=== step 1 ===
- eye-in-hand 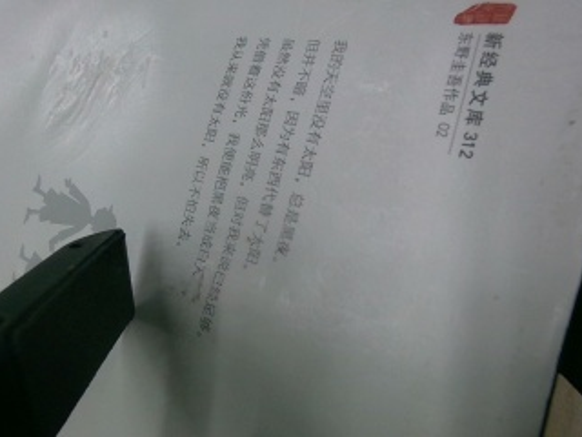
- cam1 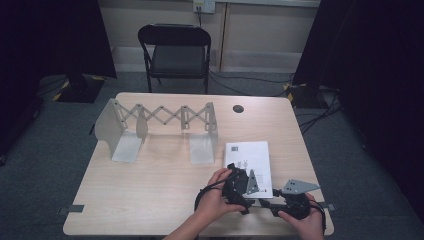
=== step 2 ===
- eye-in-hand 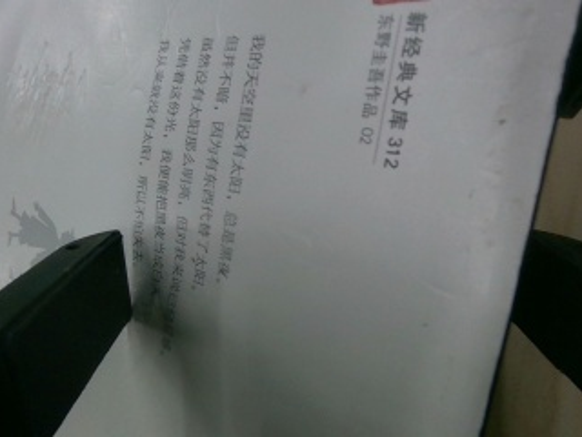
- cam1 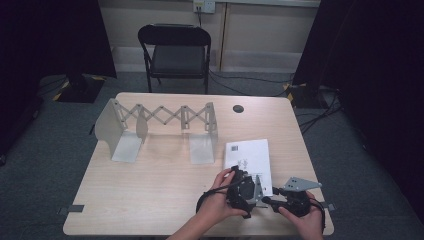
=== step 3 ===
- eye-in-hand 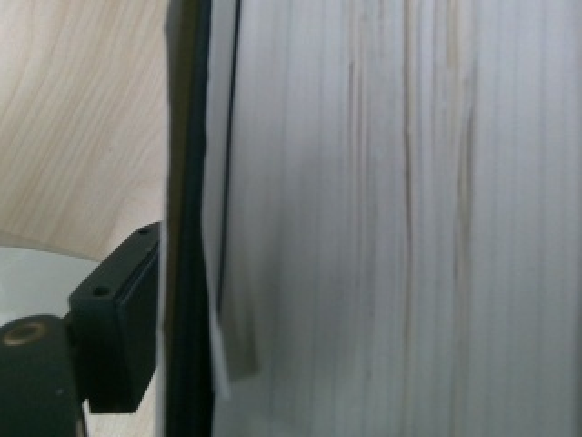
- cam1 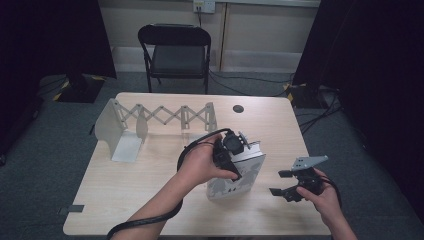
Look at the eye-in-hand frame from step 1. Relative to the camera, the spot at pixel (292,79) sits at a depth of 9.8 centimetres.
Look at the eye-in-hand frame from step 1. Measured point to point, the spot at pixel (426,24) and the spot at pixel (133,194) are 8.1 centimetres apart.
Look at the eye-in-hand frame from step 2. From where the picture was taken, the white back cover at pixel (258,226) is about 7.1 centimetres away.
